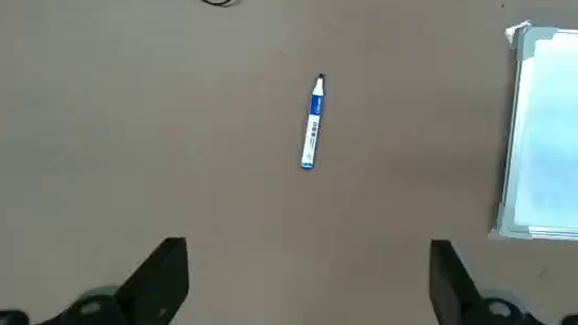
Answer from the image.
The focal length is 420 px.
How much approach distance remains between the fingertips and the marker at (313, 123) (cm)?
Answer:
42.4 cm.
